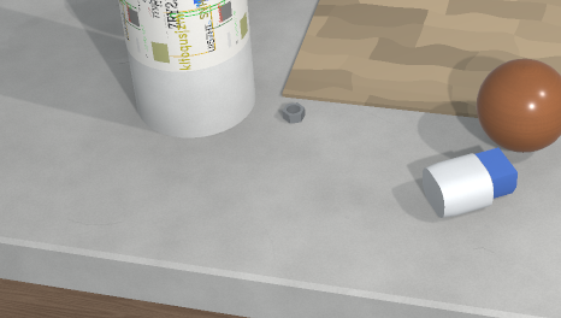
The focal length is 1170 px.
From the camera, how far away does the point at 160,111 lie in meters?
0.562

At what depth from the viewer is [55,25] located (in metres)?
0.649

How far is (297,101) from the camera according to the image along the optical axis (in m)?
0.584

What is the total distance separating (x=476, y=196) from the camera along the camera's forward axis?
50.6 cm

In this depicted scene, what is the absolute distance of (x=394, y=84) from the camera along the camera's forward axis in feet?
1.924

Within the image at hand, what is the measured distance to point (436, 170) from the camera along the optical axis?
1.676 feet

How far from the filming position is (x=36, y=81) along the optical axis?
0.610m

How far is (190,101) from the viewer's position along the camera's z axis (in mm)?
553

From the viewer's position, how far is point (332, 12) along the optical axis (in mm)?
639
